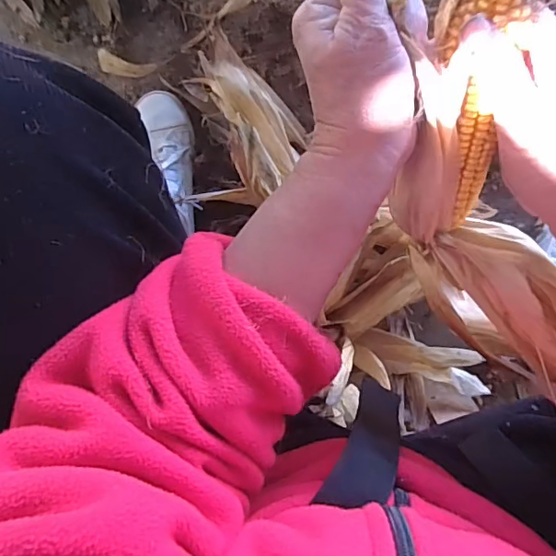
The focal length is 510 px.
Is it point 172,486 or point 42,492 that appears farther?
point 172,486

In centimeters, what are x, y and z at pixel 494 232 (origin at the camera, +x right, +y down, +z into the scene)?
(14.7, -3.2, 33.7)

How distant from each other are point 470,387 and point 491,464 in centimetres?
18.6

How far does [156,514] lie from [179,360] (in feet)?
0.215

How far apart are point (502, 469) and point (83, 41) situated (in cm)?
68.8

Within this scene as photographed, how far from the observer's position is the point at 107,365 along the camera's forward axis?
0.248 meters

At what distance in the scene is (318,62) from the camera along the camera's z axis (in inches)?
9.32

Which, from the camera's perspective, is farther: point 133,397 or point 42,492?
point 133,397

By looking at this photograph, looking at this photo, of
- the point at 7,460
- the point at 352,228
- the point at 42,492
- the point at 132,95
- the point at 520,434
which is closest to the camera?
the point at 42,492

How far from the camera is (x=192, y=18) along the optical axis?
0.645 meters

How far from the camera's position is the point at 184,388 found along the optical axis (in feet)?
0.804

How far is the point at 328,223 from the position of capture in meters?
0.256

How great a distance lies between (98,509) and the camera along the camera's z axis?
0.196 meters

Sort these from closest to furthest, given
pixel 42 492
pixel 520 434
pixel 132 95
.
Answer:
pixel 42 492 < pixel 520 434 < pixel 132 95

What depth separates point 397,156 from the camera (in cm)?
25.4

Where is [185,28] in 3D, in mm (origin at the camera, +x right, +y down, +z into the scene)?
(-119, -326, 649)

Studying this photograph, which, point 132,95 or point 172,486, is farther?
point 132,95

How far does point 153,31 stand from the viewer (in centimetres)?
65.3

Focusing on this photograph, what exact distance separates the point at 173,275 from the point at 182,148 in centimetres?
40.0

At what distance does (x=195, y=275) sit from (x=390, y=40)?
0.477ft

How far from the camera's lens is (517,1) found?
0.785ft

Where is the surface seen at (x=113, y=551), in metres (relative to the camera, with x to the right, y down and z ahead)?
(-0.057, 0.095, 0.193)
